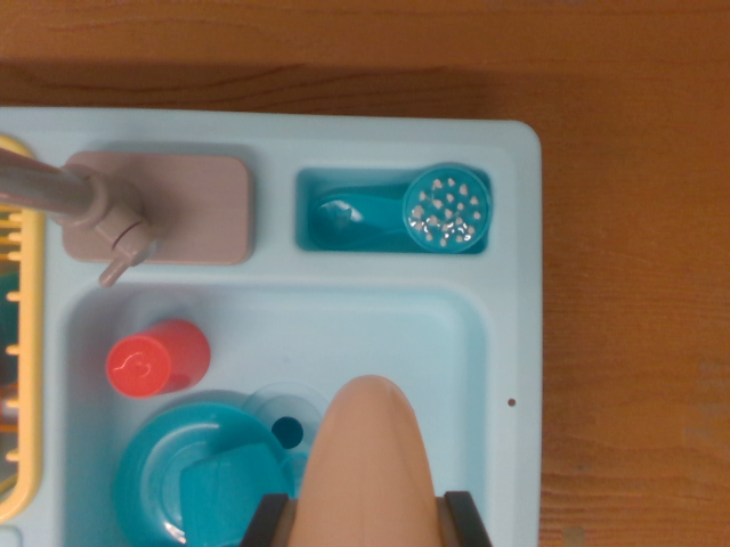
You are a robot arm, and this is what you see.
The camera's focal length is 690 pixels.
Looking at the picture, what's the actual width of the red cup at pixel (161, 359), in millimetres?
32 mm.
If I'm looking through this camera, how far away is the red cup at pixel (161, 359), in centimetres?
33.6 cm.
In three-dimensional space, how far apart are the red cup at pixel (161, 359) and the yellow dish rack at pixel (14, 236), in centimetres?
8.7 cm.
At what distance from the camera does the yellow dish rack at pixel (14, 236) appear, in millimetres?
324 mm.
